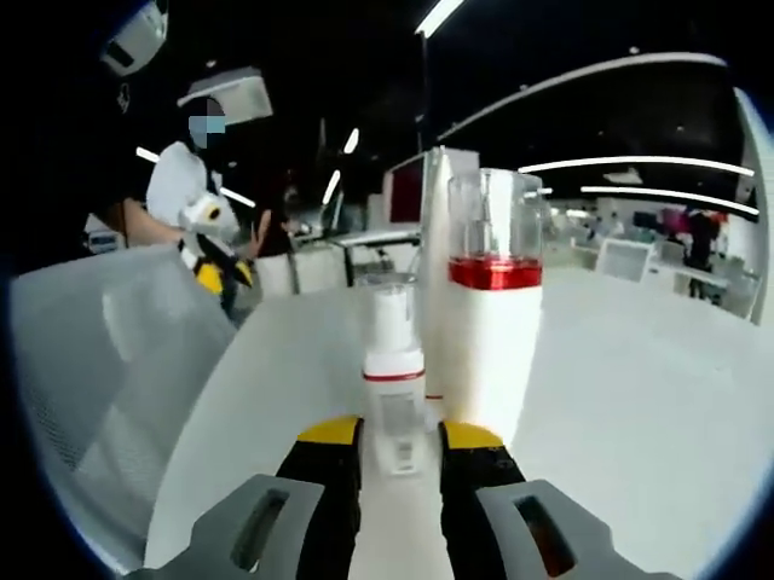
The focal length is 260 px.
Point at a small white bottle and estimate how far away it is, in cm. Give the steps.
Location: (393, 365)
Opposite edges: (364, 380), (424, 378)
Size in the image = sqrt((424 - 364)^2 + (380 - 378)^2) = 60 px
True size: about 2.6 cm
Depth = focal length * true size / size in the image = 260 * 2.6 / 60 = 11.3 cm
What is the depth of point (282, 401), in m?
0.207
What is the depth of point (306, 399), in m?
0.213
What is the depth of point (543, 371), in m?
0.235
